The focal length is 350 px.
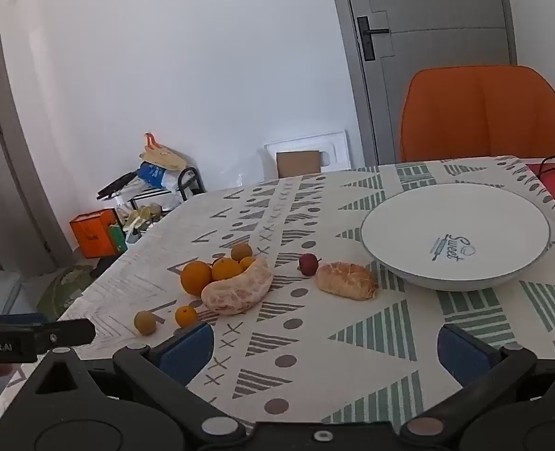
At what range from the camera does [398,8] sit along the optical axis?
1.407m

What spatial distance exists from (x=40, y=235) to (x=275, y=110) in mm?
2232

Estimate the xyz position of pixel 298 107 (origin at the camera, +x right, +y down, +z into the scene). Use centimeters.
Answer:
(10.2, -62.5, 179.2)

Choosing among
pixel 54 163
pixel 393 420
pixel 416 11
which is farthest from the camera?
pixel 54 163

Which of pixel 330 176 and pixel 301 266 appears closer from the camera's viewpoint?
pixel 301 266

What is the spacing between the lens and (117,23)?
69.85 inches

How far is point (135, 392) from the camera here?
71mm

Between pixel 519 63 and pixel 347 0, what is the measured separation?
921 millimetres

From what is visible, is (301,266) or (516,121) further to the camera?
(516,121)

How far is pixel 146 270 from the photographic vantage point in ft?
1.635

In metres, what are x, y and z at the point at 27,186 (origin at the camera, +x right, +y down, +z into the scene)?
(-2.030, -0.334, 2.285)

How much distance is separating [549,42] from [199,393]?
160.4cm

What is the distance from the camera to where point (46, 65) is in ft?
6.606

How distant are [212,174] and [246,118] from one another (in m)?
0.417

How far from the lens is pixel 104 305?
0.446 m

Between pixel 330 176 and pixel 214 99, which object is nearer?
pixel 330 176

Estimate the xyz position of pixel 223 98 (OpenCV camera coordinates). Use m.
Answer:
(-0.317, -0.710, 1.869)

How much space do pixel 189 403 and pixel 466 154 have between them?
34.70 inches

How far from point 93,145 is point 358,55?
1849mm

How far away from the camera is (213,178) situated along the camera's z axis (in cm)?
211.5

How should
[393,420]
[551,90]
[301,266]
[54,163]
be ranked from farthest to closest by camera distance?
1. [54,163]
2. [551,90]
3. [301,266]
4. [393,420]

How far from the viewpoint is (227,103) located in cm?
188.0

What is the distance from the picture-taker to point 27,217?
239.3cm
